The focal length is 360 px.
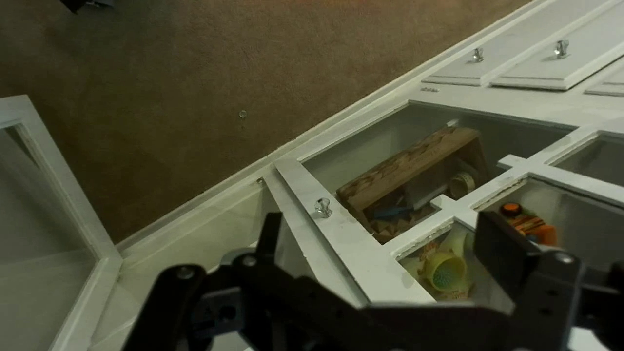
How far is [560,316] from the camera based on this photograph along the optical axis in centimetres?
8.3

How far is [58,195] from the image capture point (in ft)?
2.880

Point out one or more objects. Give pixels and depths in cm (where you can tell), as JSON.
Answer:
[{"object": "clear glass knob", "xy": [322, 208]}, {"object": "brown open-topped box", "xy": [414, 170], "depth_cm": 67.6}]

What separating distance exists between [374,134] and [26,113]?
0.860 meters

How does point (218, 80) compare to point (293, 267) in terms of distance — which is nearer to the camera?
point (293, 267)

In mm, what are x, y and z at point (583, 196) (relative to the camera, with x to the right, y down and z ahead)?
(335, 23, 446)

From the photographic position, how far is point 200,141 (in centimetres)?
105.8

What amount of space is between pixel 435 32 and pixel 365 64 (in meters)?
0.243

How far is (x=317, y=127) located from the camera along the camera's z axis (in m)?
1.084

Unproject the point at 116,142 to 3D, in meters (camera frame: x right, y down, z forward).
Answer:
(-0.558, -0.101, 1.007)

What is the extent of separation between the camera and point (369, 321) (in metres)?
0.079

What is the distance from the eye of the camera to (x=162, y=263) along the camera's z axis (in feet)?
3.371

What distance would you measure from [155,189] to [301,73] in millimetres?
557

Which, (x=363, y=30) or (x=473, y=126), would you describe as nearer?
(x=473, y=126)

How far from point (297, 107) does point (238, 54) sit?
0.740 feet

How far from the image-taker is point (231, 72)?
3.328ft

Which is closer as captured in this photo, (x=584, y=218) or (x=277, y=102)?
(x=584, y=218)

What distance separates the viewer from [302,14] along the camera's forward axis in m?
0.999
